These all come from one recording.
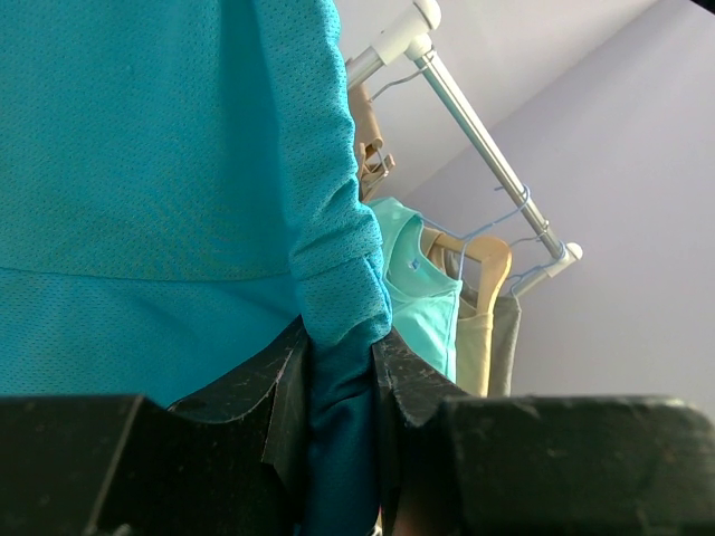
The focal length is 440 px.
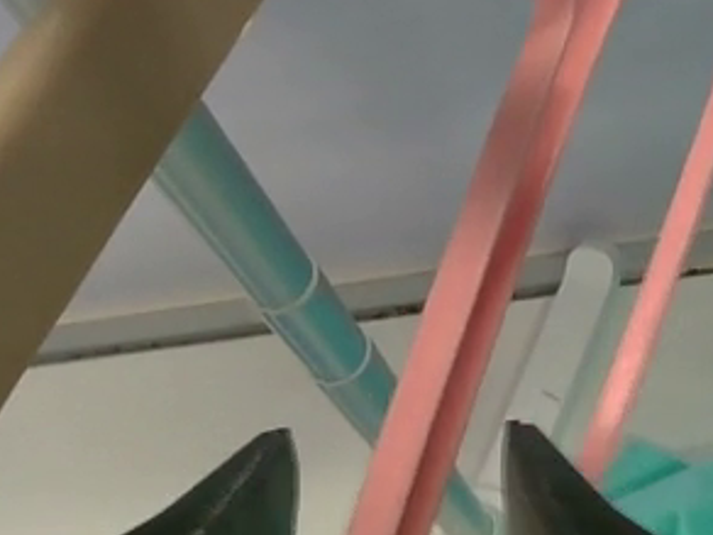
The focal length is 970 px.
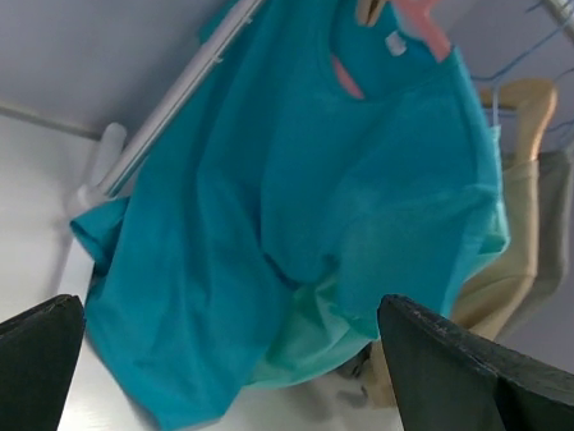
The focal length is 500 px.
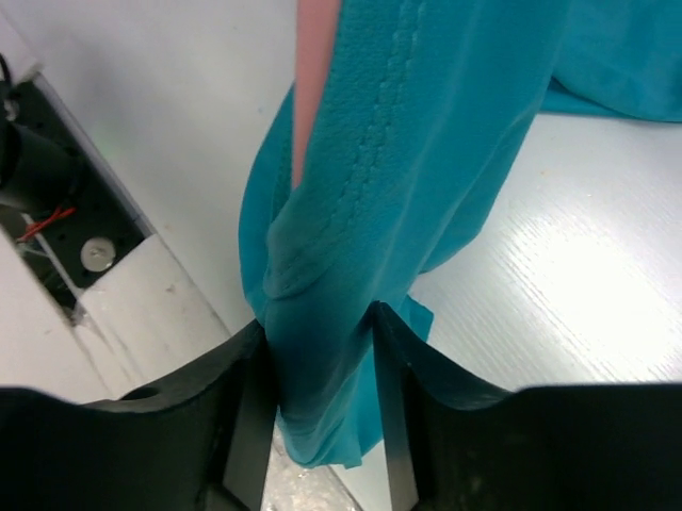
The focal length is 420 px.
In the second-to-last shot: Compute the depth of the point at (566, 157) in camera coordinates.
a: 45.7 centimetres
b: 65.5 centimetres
b
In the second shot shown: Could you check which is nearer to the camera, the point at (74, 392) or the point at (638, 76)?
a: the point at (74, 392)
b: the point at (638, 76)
b
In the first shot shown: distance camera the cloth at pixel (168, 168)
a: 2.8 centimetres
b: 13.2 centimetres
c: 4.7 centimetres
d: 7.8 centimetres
b
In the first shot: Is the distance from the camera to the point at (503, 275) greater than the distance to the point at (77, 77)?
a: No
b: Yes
b
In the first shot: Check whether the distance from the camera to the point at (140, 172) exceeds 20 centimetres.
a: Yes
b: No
b
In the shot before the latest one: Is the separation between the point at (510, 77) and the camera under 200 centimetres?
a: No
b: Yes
b
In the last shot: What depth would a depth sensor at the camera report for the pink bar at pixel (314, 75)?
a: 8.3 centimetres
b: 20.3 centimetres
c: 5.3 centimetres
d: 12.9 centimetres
a
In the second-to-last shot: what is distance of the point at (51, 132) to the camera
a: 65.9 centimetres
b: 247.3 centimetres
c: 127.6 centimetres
a
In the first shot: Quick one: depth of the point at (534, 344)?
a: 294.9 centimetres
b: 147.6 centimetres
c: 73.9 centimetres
c
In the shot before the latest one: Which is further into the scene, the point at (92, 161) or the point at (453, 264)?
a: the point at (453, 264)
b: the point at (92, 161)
b
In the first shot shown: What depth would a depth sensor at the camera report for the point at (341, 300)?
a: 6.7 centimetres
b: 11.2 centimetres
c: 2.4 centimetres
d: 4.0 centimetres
b
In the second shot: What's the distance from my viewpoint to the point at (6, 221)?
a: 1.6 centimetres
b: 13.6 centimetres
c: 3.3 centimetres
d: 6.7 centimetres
b
